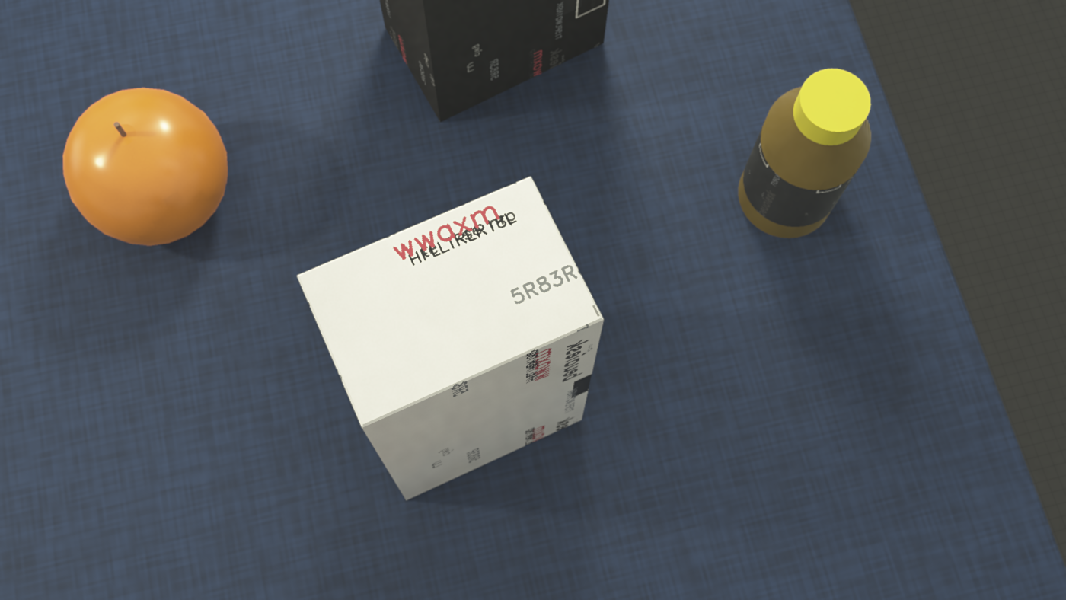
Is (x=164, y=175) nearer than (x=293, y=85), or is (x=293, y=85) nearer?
(x=164, y=175)

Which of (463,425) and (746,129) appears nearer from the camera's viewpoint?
(463,425)

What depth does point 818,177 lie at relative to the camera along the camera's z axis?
1.697 ft

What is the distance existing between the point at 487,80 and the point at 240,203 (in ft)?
0.46

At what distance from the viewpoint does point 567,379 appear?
0.46 meters

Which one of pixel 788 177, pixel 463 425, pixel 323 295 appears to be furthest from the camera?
pixel 788 177

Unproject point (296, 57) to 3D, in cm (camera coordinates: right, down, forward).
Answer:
(-12.4, -12.7, 61.4)

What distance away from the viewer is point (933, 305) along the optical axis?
574 mm

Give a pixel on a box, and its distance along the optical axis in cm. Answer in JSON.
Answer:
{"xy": [460, 336], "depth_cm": 40.0}

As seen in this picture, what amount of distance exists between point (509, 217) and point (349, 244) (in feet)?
0.61

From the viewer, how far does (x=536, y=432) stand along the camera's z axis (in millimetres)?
531

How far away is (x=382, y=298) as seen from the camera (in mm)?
404

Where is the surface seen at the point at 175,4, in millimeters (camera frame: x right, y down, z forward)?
(-191, -157, 623)

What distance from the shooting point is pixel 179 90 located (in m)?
0.61

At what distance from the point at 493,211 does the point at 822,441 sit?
0.23 metres

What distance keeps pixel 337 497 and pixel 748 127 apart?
278mm

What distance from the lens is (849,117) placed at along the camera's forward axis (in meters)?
0.49

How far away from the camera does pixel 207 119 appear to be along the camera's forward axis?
1.814ft
